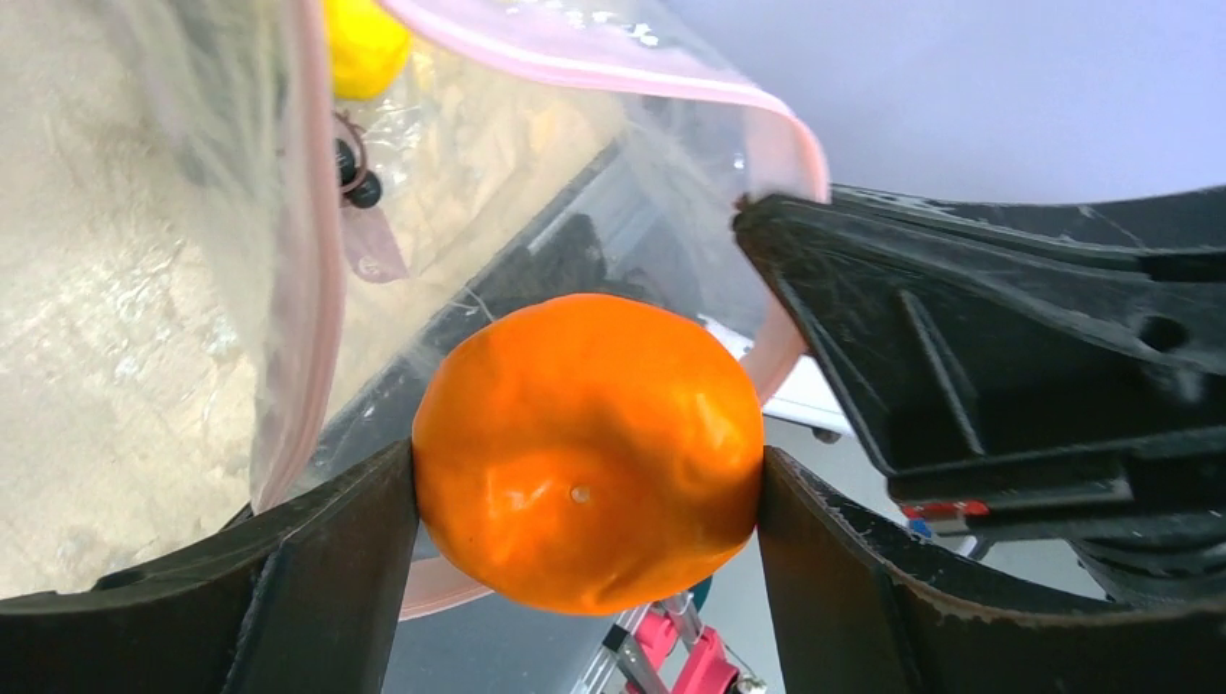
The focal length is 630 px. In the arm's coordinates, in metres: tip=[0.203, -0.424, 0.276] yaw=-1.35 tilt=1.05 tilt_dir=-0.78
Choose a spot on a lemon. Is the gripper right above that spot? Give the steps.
Lemon: at (367, 35)
Going straight down, the gripper lands at: (137, 289)
Offset right in the picture ≈ 0.090 m
Offset up in the picture ≈ 0.111 m
Picture right, in the arm's axes = (cos(yaw), sin(yaw)) = (cos(-1.35), sin(-1.35)) = (0.219, -0.976)
Picture up, in the arm's axes = (-sin(yaw), cos(yaw)) = (0.976, 0.219)
Move = offset right * picture right + offset up * picture up = 0.090 * (0.219, -0.976) + 0.111 * (0.976, 0.219) = (0.128, -0.064) m
New position = tip + move = (0.203, -0.424) + (0.128, -0.064) = (0.331, -0.488) m
Length of the move = sqrt(0.128^2 + (-0.064)^2) = 0.143 m
Lined up (within 0.02 m)? 0.143 >= 0.02, so no
